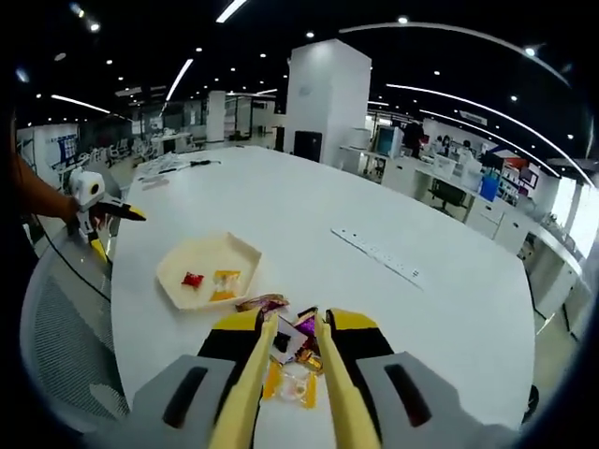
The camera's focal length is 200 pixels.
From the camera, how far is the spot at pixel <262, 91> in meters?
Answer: 5.441m
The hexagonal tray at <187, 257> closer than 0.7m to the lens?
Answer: Yes
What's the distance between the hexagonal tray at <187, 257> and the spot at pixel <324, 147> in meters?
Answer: 2.821m
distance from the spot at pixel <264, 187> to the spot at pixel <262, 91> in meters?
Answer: 6.421m
